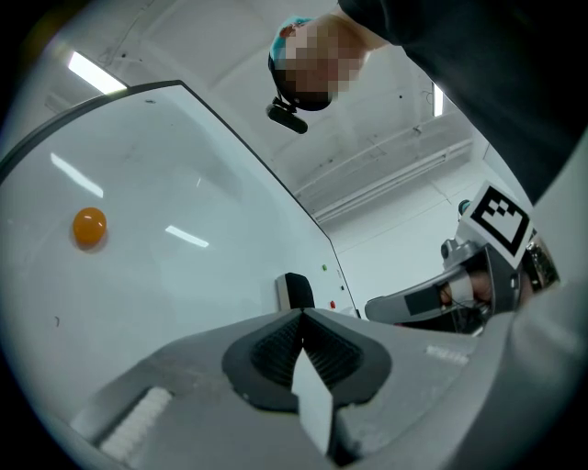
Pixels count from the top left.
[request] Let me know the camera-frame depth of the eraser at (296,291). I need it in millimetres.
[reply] 230
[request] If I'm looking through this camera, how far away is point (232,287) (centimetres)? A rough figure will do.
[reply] 16
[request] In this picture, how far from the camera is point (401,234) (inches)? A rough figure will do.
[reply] 88
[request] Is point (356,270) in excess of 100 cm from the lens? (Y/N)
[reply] Y
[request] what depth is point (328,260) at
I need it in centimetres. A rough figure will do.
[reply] 74
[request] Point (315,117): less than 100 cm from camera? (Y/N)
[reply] N
